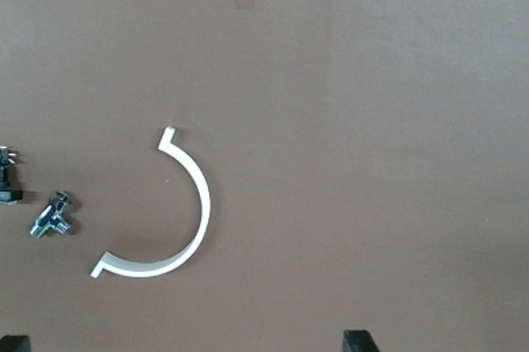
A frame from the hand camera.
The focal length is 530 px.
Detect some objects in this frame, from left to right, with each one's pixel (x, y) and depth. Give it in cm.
1. silver metal fitting: [52, 218], 59.8 cm
2. white curved plastic part: [117, 265], 60.7 cm

